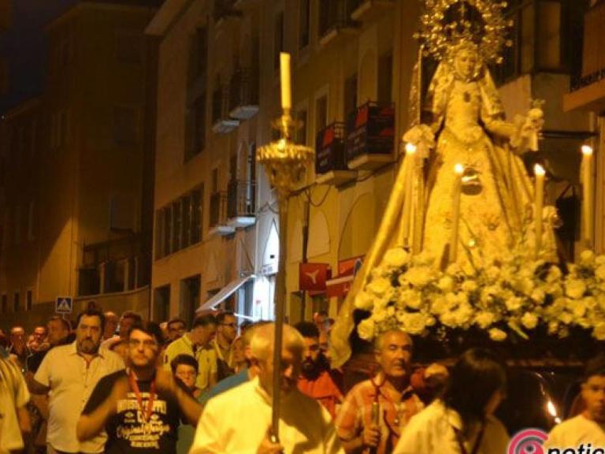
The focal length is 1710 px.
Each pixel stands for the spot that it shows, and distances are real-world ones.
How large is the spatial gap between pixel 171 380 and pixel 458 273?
6.16ft

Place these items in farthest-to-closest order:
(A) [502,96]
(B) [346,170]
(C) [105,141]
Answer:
(C) [105,141] > (B) [346,170] > (A) [502,96]

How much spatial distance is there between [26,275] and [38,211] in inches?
114

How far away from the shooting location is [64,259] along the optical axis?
62724mm

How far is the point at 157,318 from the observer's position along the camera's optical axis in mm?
51487

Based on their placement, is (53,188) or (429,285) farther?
(53,188)

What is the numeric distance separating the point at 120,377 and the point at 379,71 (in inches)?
832

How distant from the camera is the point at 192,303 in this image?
48.2 meters

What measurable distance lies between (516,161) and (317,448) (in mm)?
4433

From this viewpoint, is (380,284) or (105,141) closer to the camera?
(380,284)

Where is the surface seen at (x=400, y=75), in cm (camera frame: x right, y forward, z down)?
(164, 2856, -254)

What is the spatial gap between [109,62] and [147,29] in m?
8.10

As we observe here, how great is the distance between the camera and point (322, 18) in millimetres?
33592

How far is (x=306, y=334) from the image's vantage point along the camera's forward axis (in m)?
11.8

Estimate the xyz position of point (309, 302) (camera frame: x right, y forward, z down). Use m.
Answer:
(0.13, 34.16, 1.51)

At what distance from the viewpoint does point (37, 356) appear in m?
16.2

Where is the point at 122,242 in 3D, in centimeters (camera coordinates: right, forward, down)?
(-633, 6003, 54)

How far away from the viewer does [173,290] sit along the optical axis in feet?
164

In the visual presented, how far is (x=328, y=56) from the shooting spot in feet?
110

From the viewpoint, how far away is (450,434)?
727 centimetres

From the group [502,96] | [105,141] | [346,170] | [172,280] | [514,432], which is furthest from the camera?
[105,141]

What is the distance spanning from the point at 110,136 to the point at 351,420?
5399 centimetres

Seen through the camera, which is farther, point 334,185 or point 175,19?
point 175,19
